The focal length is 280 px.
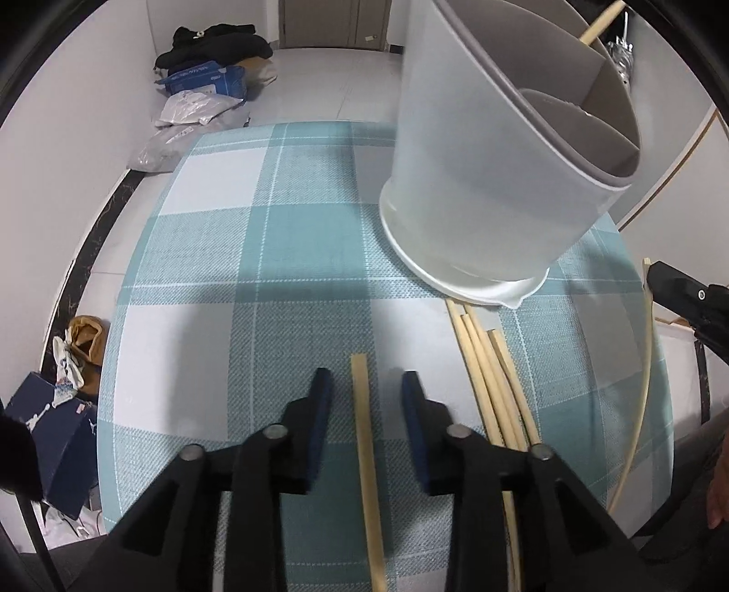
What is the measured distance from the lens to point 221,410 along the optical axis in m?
0.112

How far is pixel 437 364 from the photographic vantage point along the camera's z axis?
0.437 feet

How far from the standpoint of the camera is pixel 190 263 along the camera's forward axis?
14.2 centimetres

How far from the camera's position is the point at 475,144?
69mm

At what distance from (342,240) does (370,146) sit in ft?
0.345

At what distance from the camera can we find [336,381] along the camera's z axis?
0.126m

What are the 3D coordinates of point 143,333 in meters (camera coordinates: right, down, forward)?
(-0.123, 0.013, 0.120)

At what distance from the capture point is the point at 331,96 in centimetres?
101.7

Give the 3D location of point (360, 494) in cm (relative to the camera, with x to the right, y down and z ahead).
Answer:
(-0.2, 8.1, 10.4)

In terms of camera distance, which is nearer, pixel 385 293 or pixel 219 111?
pixel 385 293

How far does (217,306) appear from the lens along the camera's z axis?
13.3cm

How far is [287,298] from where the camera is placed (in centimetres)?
14.0

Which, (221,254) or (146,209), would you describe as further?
(146,209)

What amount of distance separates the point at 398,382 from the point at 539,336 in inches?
3.63

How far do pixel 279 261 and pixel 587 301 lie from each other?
0.214 m

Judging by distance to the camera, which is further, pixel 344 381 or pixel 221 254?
pixel 221 254

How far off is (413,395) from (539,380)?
87mm

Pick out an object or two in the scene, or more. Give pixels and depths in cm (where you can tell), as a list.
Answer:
- teal checked tablecloth (255, 237): 15.4 cm
- pale wooden chopstick (365, 437): 11.5 cm
- grey divided utensil holder (492, 182): 7.7 cm
- blue packet (205, 78)
